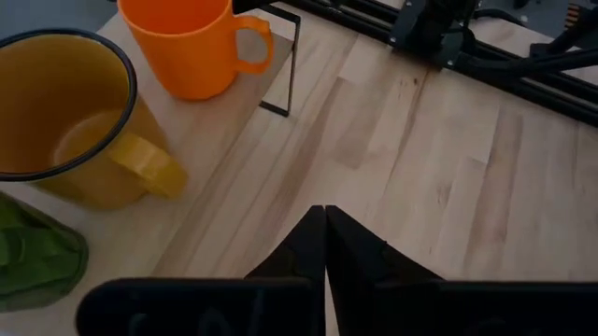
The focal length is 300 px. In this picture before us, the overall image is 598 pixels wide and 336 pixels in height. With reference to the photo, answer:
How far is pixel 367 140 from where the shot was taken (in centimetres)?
47.8

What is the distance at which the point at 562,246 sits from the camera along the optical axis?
436mm

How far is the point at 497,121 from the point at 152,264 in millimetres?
557

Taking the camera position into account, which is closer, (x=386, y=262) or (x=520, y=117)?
(x=386, y=262)

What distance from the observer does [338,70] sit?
530 mm

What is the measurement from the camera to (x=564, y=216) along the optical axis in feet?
1.496

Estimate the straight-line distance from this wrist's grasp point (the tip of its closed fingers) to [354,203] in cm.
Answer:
33.3

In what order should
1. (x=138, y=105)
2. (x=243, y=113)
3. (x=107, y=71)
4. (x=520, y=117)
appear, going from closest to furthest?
(x=138, y=105) → (x=107, y=71) → (x=243, y=113) → (x=520, y=117)

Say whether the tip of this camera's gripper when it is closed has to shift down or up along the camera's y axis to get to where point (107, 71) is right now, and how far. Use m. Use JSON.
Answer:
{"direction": "up", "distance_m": 0.094}

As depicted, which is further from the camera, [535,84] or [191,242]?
[535,84]

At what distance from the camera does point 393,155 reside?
1.546 feet

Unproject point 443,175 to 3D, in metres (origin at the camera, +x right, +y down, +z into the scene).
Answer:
(0.220, 0.006, 0.465)

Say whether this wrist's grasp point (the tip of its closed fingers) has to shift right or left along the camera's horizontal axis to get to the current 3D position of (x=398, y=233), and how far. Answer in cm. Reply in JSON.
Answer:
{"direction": "right", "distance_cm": 12.6}

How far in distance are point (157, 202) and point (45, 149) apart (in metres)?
0.098

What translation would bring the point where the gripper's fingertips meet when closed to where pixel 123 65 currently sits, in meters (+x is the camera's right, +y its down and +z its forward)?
(-0.128, -0.089, 0.090)

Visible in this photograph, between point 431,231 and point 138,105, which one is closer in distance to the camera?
point 138,105

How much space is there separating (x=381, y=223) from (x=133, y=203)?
1.020 feet

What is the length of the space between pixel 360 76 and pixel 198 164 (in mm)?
357

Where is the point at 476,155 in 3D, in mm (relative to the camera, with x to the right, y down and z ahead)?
(282, -26, 485)

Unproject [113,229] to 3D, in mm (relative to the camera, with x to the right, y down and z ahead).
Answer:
(-156, 48, 249)

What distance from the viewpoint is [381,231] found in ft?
1.384

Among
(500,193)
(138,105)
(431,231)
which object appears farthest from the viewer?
(500,193)

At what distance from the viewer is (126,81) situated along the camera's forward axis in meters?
0.208

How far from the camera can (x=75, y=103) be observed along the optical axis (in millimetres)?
251

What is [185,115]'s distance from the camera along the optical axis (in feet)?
0.974

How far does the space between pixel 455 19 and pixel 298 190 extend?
0.376 m

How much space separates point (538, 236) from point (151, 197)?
0.515 meters
